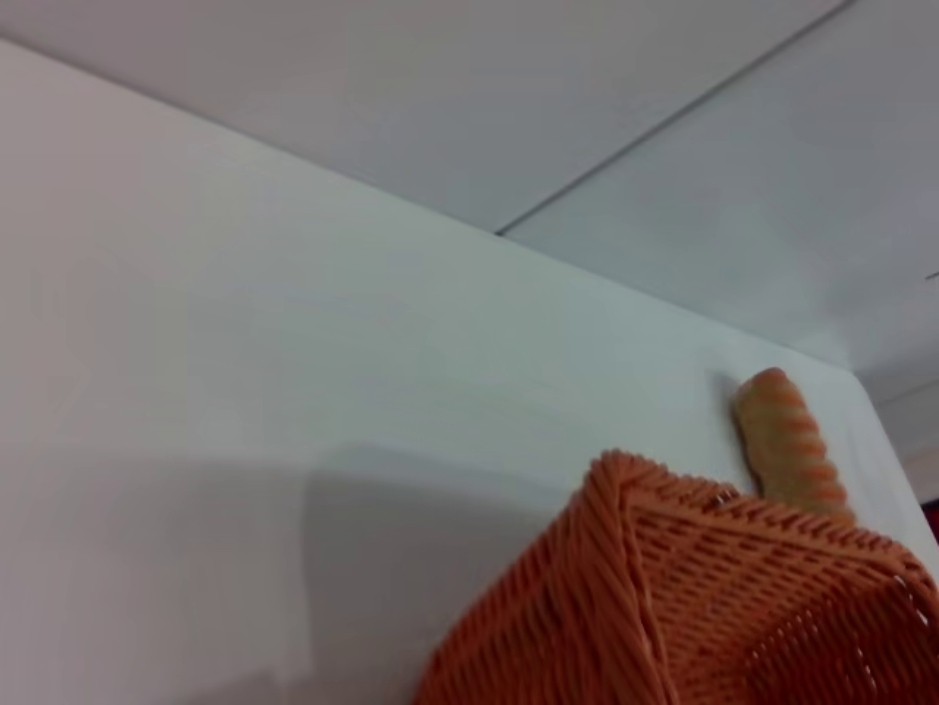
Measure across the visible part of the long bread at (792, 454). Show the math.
True size ≈ 4.8 cm
Edges: (751, 472), (823, 441)
Size in the image = √((823 − 751)² + (472 − 441)²) = 78 px
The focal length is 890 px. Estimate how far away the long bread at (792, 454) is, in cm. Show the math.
Distance from the camera = focal length × true size ÷ size in the image = 890 × 4.8 ÷ 78 = 54.8 cm
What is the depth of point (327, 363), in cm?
31.3
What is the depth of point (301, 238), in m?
0.333
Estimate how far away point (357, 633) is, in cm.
26.8
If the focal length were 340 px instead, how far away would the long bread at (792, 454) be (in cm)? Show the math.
Distance from the camera = focal length × true size ÷ size in the image = 340 × 4.8 ÷ 78 = 20.9 cm
